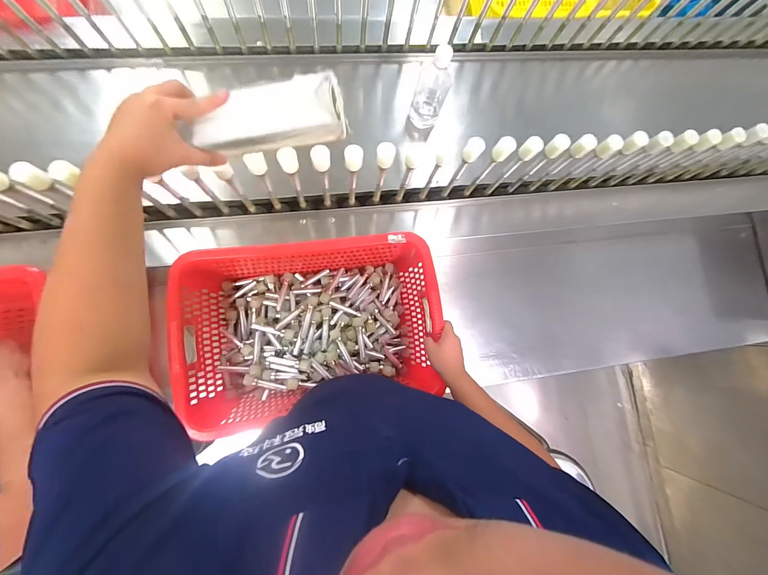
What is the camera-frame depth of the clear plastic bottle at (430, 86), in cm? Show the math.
Opposite edges: (446, 44), (421, 129)
Physical size parallel to the image plane ≈ 17.4 cm
Size in the image = √((446 - 421)² + (129 - 44)²) = 89 px
Focal length ≈ 330 px
Distance = focal length · physical size / size in the image = 330 · 17.4 / 89 = 64.5 cm
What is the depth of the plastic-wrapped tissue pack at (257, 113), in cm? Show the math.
Opposite edges: (187, 132), (343, 110)
Physical size parallel to the image plane ≈ 20.0 cm
Size in the image = √((343 - 187)² + (132 - 110)²) = 158 px
Distance = focal length · physical size / size in the image = 330 · 20.0 / 158 = 41.8 cm
